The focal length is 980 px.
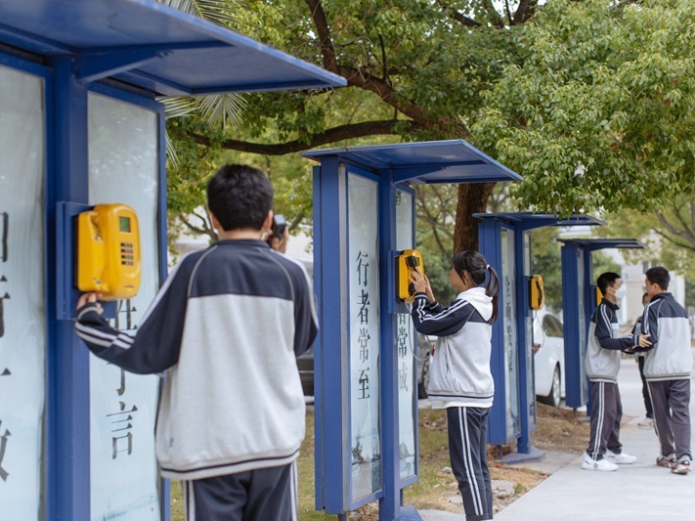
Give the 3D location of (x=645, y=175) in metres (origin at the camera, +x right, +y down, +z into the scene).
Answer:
(3.00, -0.86, 9.85)

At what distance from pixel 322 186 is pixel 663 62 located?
466cm

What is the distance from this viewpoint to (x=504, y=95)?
1002 cm

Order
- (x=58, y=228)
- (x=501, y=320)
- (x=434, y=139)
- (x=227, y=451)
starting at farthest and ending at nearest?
(x=434, y=139) > (x=501, y=320) > (x=58, y=228) > (x=227, y=451)

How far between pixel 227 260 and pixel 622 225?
80.8 ft

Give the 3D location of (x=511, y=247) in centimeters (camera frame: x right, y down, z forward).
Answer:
(169, -13, 1010)

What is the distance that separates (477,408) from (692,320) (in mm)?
44027

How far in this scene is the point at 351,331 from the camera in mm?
6215

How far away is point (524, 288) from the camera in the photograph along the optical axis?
1027 cm

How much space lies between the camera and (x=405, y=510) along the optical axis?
692 cm

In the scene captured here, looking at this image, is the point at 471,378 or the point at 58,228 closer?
the point at 58,228

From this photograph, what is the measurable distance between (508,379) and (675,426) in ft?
5.57

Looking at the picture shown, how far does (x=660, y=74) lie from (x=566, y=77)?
1068mm

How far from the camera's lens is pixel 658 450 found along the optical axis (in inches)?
415

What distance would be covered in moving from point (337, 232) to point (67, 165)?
8.06 ft

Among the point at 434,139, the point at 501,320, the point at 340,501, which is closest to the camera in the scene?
the point at 340,501

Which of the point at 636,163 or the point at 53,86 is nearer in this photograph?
the point at 53,86

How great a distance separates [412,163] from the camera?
6.70 meters

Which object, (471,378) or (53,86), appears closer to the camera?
(53,86)

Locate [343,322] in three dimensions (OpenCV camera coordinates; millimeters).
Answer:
(-24, 384, 6114)

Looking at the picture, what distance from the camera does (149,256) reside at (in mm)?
4521

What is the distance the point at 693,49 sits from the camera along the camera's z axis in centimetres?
960

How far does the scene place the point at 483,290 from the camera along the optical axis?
20.8 feet
